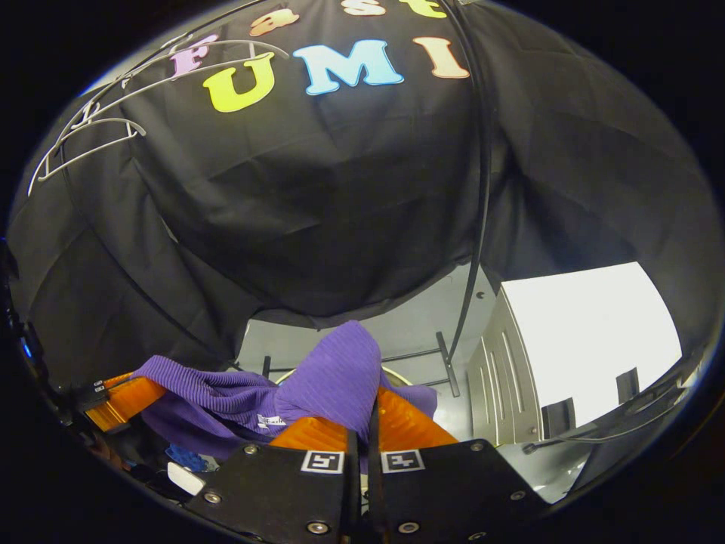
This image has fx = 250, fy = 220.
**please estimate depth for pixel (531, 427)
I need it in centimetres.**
22.9 cm

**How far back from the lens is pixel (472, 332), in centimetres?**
113.6 cm

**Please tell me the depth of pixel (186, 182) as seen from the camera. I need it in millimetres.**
762 mm

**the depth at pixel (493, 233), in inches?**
43.3 in

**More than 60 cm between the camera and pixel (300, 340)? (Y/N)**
Y

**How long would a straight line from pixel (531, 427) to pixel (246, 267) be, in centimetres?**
125.3 cm

